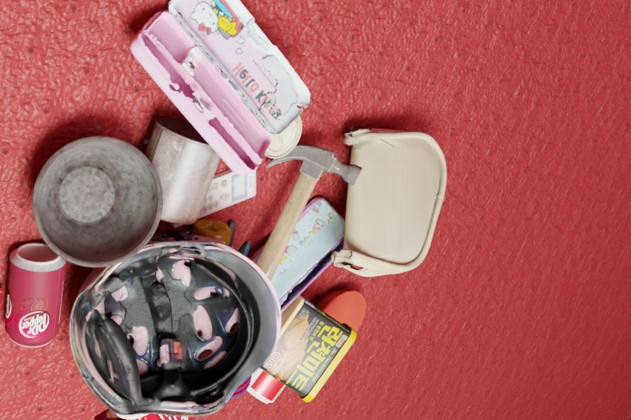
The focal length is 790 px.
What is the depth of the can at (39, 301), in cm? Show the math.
Edge pixels: (39, 242), (30, 347)
Real size: about 12.4 cm
Size in pixels = sqrt((39 - 30)^2 + (347 - 242)^2) = 105 px
Distance from the camera = focal length * real size / size in pixels = 790 * 12.4 / 105 = 93.3 cm
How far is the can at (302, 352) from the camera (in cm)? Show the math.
Edge pixels: (348, 290), (304, 401)
Real size: about 18.1 cm
Size in pixels = sqrt((348 - 304)^2 + (401 - 290)^2) = 119 px
Distance from the camera = focal length * real size / size in pixels = 790 * 18.1 / 119 = 120.2 cm
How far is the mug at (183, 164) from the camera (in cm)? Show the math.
Edge pixels: (182, 120), (182, 225)
Real size: about 12.8 cm
Size in pixels = 225 - 120 = 105 px
Distance from the camera = focal length * real size / size in pixels = 790 * 12.8 / 105 = 96.3 cm
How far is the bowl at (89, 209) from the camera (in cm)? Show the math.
Edge pixels: (97, 136), (97, 268)
Real size: about 14.9 cm
Size in pixels = 268 - 136 = 132 px
Distance from the camera = focal length * real size / size in pixels = 790 * 14.9 / 132 = 89.2 cm
